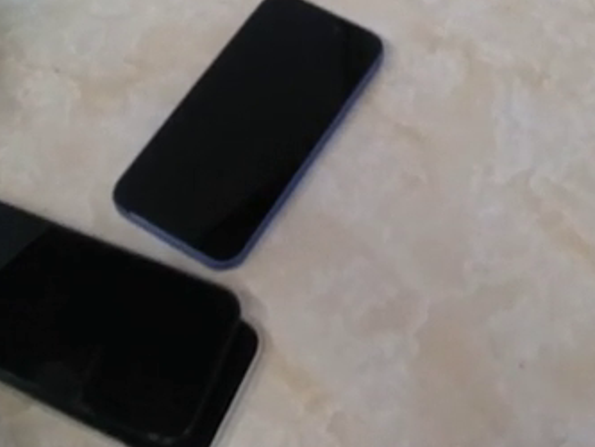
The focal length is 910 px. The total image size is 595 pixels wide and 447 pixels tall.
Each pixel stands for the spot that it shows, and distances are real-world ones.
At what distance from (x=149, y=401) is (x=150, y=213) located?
0.294 feet

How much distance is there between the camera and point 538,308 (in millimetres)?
399

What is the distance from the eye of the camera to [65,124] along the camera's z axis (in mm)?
444

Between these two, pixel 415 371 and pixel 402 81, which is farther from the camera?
pixel 402 81

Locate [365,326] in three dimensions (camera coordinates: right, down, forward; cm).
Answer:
(3.0, 4.5, 39.6)

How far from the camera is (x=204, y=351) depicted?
0.377m

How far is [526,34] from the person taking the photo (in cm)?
46.6

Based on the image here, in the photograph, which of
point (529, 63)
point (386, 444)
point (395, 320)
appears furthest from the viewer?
point (529, 63)

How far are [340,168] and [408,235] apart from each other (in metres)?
0.046

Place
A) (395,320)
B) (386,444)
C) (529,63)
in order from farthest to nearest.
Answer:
(529,63)
(395,320)
(386,444)

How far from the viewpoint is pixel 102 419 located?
366mm

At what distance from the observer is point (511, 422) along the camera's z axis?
1.236 ft

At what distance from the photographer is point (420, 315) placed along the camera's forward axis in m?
0.398

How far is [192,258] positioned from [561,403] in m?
0.175

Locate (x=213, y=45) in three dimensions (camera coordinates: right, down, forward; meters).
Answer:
(-0.043, -0.091, 0.464)

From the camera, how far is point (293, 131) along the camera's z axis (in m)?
0.430

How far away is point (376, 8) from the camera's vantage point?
1.556 ft

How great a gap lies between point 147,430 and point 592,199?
231 millimetres

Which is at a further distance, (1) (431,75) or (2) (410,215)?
(1) (431,75)

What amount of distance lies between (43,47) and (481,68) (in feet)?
0.747

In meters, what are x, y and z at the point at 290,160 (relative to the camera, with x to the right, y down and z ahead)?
(-0.003, -0.030, 0.423)

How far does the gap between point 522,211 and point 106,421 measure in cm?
21.0

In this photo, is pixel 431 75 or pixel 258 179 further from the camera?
pixel 431 75
